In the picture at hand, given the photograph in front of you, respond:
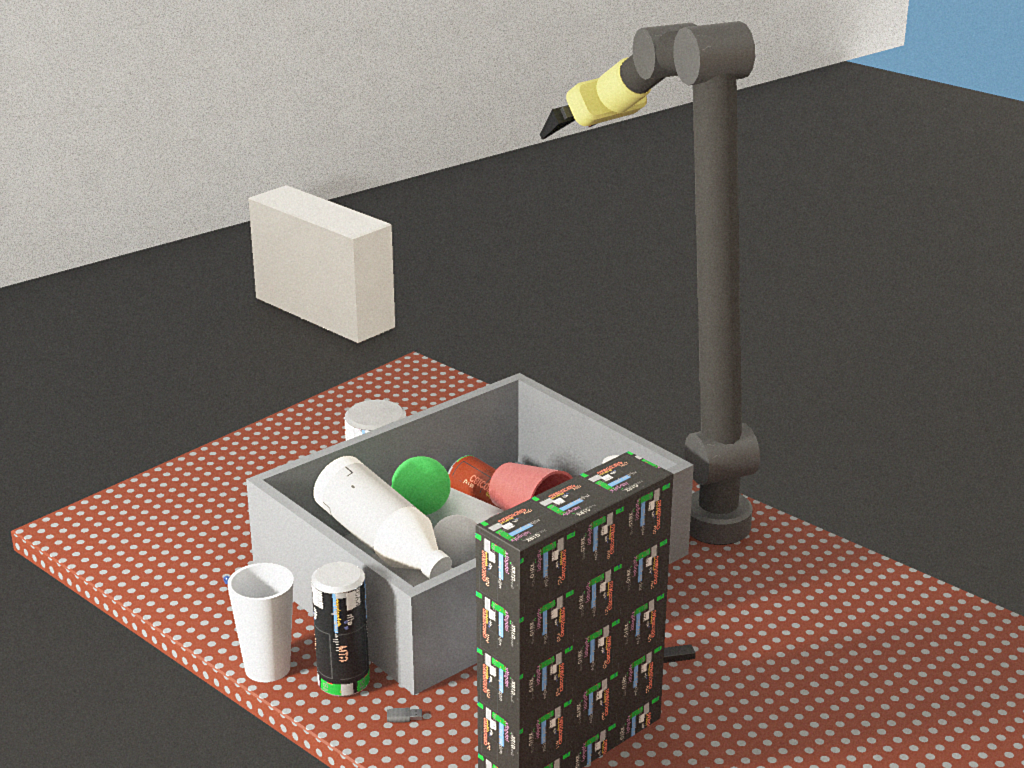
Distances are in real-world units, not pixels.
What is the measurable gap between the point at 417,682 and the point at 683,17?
4485 millimetres

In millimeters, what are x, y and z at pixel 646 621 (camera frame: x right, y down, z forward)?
(128, 226, 1557)

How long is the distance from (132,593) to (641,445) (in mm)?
598

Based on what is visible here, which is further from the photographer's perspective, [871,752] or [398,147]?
[398,147]

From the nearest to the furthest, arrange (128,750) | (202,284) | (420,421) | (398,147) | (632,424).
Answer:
1. (420,421)
2. (128,750)
3. (632,424)
4. (202,284)
5. (398,147)

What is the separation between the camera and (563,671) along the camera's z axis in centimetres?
149.2

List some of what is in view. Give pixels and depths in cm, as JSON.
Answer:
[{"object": "plug", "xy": [679, 653], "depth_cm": 171.5}]

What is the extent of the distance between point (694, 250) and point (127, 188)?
1.627 metres

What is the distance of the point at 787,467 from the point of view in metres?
3.628

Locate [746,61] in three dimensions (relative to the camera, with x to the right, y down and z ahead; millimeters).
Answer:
(249, -342, 1738)

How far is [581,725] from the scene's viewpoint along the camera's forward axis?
1.542 m

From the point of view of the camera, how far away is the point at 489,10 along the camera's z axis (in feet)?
17.158

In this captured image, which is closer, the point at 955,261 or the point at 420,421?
the point at 420,421

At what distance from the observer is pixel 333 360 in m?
4.098

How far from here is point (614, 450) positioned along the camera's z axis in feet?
6.316

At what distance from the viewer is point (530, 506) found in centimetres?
145.2

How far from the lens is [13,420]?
381.9 centimetres

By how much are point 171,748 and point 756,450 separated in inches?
53.53
